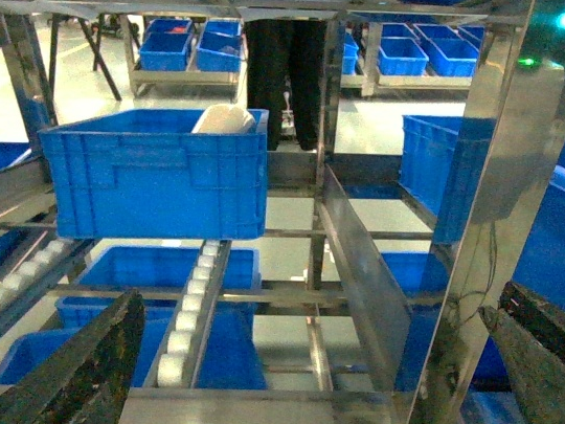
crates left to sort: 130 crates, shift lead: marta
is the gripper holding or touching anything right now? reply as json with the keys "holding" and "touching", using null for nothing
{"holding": null, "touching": null}
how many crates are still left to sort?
130 crates
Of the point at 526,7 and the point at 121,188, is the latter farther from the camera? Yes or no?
yes
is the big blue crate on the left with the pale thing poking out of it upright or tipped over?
upright
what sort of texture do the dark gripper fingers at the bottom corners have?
ridged, with fine lines
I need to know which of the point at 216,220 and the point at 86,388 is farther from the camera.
the point at 216,220
